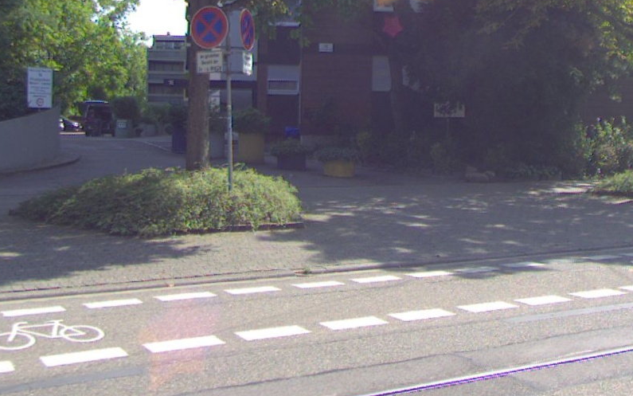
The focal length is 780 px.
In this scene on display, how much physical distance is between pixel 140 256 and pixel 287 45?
24.5 meters

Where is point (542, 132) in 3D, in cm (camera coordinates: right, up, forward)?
(640, 177, 2196)

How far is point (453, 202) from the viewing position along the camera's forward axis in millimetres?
14869

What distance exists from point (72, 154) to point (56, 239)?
16645mm

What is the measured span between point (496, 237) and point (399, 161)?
40.4 ft

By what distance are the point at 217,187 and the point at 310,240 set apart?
6.28 ft

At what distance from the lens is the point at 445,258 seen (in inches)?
379

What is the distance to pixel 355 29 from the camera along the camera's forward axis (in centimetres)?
2784

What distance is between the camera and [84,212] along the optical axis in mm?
11075

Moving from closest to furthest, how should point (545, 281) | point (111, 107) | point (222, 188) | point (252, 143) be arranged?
point (545, 281) < point (222, 188) < point (252, 143) < point (111, 107)

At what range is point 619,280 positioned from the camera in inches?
316

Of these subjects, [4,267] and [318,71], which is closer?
[4,267]

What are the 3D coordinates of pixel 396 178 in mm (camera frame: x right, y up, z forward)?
(2079, 514, 20108)

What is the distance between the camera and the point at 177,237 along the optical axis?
10.0 m

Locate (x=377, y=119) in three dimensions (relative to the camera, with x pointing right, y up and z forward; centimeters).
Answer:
(221, 276, 2819)

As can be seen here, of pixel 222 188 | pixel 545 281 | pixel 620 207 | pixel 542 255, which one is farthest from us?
pixel 620 207

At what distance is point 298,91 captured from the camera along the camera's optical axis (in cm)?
2793

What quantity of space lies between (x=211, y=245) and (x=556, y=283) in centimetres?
409

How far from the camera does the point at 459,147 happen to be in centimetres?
2215

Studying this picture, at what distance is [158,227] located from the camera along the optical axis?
1055cm

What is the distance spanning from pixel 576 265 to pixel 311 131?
773 inches

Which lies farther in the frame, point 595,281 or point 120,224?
point 120,224

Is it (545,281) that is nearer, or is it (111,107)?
(545,281)
